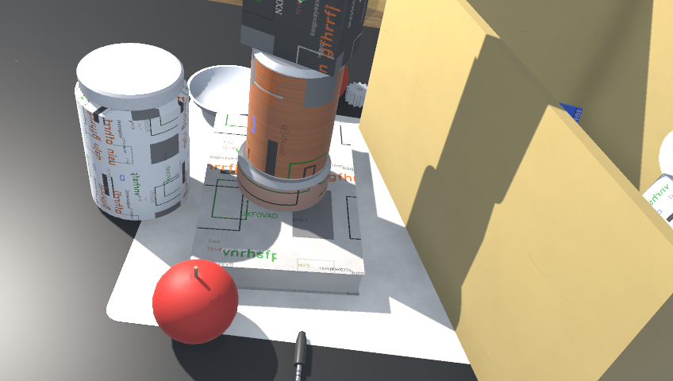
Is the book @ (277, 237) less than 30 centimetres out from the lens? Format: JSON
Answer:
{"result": false}
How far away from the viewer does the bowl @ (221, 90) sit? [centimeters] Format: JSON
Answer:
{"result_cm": 69.6}
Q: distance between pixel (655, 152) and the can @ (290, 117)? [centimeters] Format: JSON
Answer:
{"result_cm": 42.7}
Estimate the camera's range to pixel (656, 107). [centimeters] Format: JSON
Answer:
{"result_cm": 63.9}
